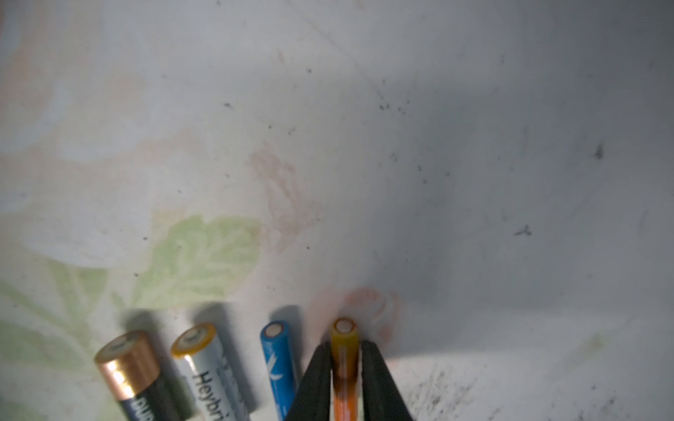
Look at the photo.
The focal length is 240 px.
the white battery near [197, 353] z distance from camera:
79 millimetres.
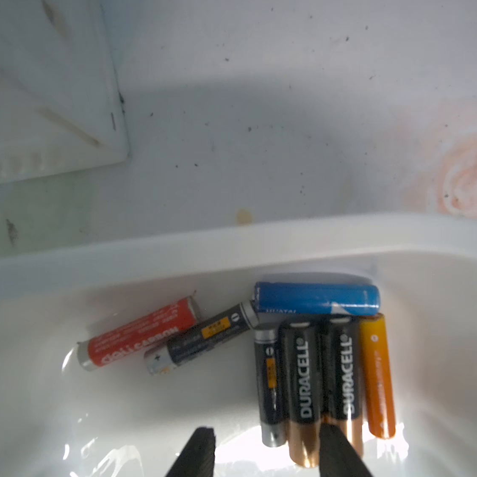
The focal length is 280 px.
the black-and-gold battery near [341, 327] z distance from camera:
96 millimetres.
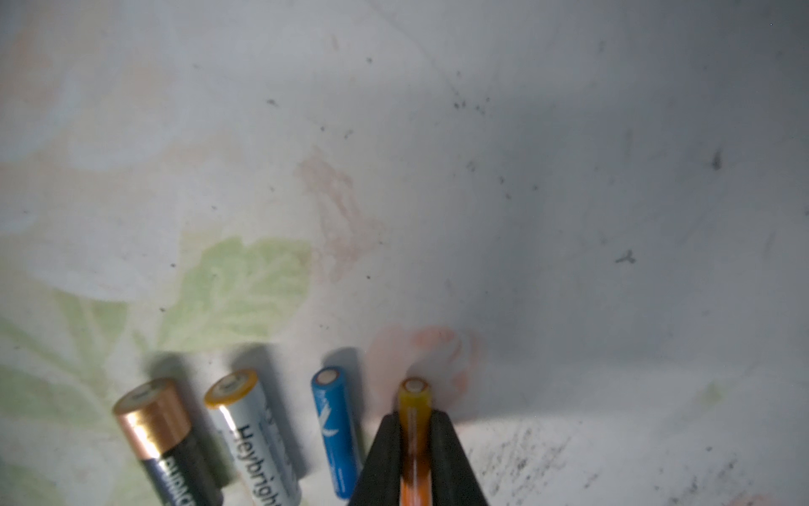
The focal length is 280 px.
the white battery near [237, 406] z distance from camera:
80 millimetres.
